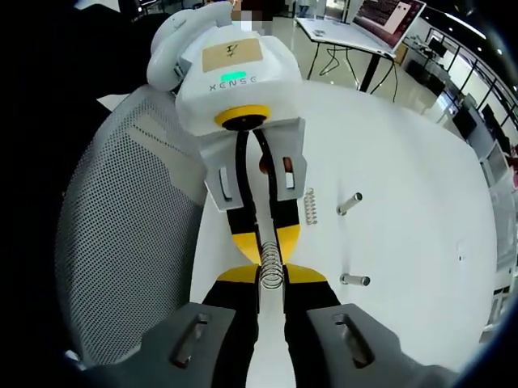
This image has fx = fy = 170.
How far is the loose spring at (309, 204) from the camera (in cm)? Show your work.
Physical size ≈ 5.5 cm
Edge pixels: (308, 187), (311, 224)
Apparent size = sqrt((311 - 308)^2 + (224 - 187)^2) = 37 px
Depth = focal length * physical size / apparent size = 170 * 5.5 / 37 = 25.3 cm
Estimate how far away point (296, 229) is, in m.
0.141
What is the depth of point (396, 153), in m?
0.292
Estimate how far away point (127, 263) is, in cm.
14.3
